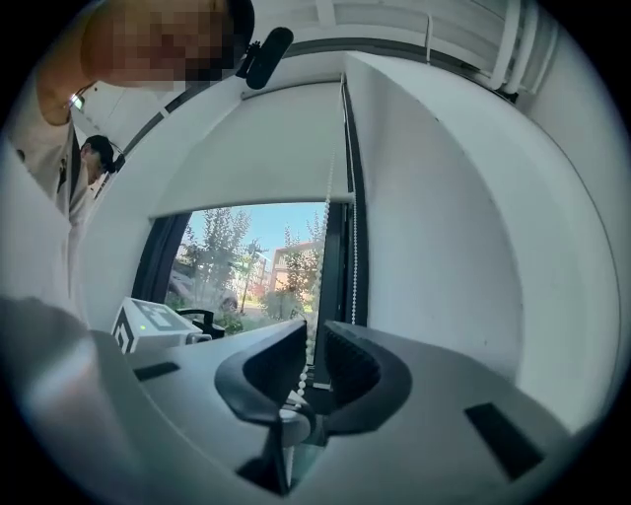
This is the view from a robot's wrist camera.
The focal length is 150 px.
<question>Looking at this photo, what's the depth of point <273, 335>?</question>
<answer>roughly 7.9 cm</answer>
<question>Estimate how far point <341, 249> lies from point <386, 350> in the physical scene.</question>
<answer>roughly 25.9 cm</answer>
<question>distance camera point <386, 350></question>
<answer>roughly 6.0 cm</answer>
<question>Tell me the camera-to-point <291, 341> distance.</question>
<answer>roughly 8.2 cm</answer>
